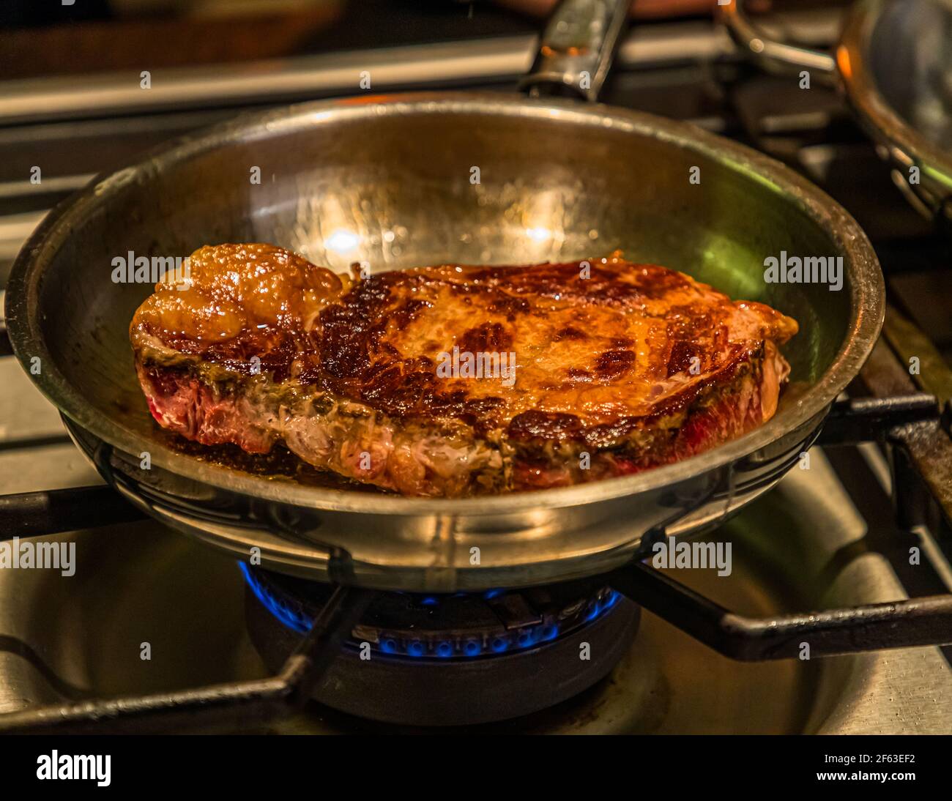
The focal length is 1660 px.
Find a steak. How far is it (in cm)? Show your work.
Position in the image: (458, 368)
Opposite edges: (134, 349), (781, 378)
Size in pixels = √((781 - 134)² + (378 - 349)²) = 648 px
True size ≈ 19.6 cm
Depth = focal length · true size / size in pixels = 1660 · 19.6 / 648 = 50.2 cm
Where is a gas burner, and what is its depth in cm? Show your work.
Position in the image: (450, 648)
Opposite edges: (253, 639), (625, 651)
Size in pixels = √((625 - 253)² + (651 - 639)²) = 372 px
True size ≈ 11.3 cm
Depth = focal length · true size / size in pixels = 1660 · 11.3 / 372 = 50.4 cm
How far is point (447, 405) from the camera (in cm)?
48.7
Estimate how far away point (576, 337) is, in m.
0.516
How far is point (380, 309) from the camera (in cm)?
53.3
